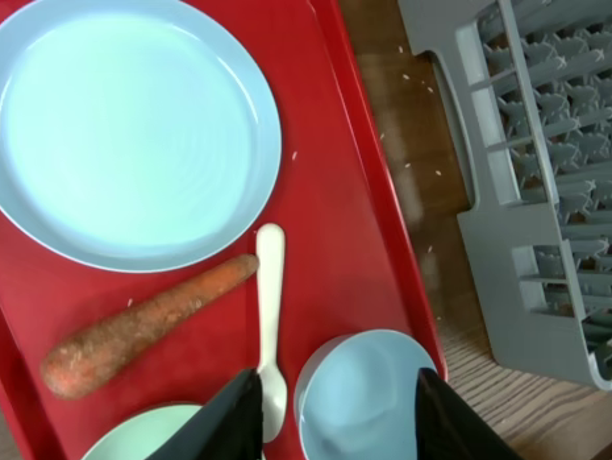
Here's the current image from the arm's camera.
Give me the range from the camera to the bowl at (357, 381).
Its depth is about 34.4 centimetres.
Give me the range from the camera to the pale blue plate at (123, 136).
Its depth is about 28.5 centimetres.
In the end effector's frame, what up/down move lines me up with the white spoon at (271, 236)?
You'd move 6.9 centimetres down.
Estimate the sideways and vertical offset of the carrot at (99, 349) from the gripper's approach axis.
Move 14.2 centimetres to the left and 9.7 centimetres down.
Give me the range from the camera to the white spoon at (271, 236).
Its depth is about 32.3 centimetres.
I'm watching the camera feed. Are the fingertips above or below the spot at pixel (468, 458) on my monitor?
In the picture, the fingertips are above the spot at pixel (468, 458).
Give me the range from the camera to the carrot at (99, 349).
Its depth is about 25.0 centimetres.
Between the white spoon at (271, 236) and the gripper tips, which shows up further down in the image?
In the image, the gripper tips appear further down.
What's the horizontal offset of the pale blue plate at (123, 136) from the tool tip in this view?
My estimate is 14.7 centimetres to the left.
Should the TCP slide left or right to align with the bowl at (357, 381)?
Right, no doubt.
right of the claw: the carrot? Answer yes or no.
No
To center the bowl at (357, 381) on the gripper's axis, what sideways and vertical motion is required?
To center the bowl at (357, 381) on the tool axis, the gripper moves 1.3 centimetres to the right and 18.2 centimetres down.
